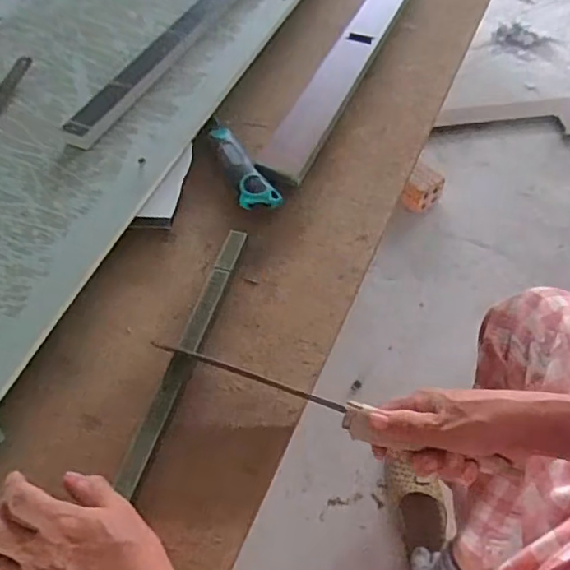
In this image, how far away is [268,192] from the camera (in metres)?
0.55

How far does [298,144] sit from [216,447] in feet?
1.23

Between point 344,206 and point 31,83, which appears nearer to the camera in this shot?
point 344,206

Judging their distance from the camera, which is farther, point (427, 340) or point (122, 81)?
point (427, 340)

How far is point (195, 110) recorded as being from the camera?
0.63 m

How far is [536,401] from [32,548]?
344mm

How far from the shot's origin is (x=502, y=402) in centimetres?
38.0

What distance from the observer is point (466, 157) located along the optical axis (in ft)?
4.65

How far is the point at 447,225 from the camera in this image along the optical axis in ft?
4.26

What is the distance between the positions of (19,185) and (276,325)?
30.6cm

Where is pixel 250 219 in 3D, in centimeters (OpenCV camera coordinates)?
(-3.5, -6.6, 55.4)

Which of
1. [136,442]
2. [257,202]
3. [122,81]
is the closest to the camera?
[136,442]

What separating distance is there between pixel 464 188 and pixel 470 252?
18.2cm

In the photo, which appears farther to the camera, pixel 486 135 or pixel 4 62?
pixel 486 135

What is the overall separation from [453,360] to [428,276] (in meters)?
0.21

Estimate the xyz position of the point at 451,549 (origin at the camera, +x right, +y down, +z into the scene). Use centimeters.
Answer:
(22.4, 35.5, 73.3)

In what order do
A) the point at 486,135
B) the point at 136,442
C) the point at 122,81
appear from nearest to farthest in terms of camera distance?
1. the point at 136,442
2. the point at 122,81
3. the point at 486,135

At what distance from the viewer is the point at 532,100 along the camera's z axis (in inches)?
62.29

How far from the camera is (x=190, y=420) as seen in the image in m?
0.44

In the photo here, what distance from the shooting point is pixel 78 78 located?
672mm

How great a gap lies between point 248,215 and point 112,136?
0.18 metres

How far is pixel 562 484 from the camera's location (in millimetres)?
488

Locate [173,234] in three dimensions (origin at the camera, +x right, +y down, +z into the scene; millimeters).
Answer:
(-112, -51, 549)
